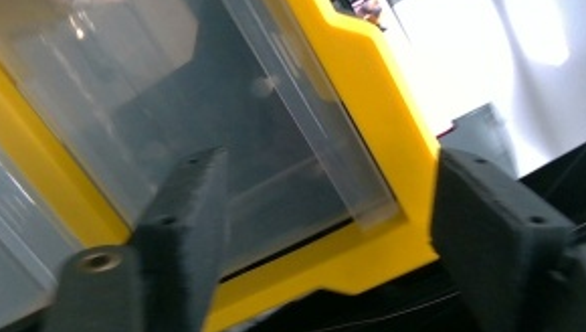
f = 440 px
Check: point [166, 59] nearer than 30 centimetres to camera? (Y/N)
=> Y
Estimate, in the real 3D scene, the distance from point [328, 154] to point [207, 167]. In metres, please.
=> 0.039 metres
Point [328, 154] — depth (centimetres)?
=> 12.3 centimetres
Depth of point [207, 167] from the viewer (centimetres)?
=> 9.7 centimetres
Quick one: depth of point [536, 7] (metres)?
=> 2.557 metres
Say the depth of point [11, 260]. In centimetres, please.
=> 15.1 centimetres
